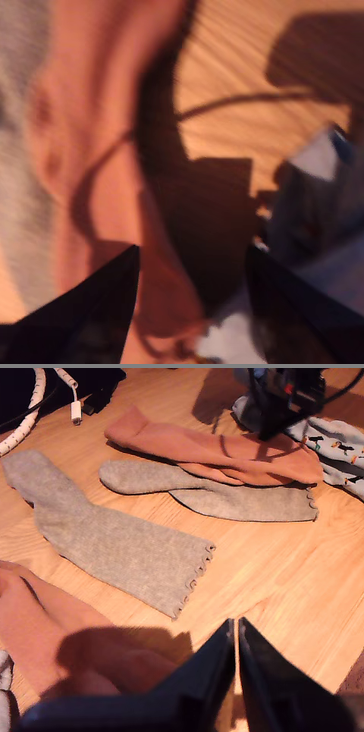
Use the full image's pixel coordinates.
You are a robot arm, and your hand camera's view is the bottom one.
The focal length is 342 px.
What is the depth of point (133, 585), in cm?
31.9
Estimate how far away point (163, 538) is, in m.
0.343
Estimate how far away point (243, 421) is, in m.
0.444
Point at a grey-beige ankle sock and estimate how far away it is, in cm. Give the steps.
Pixel: (227, 496)
Edges: (100, 475), (317, 512)
Apparent span = √((317 - 100)² + (512 - 475)²) = 220 px
Physical span ≈ 24.0 cm
Depth = focal length · physical span / apparent span = 342 · 24.0 / 220 = 37.3 cm
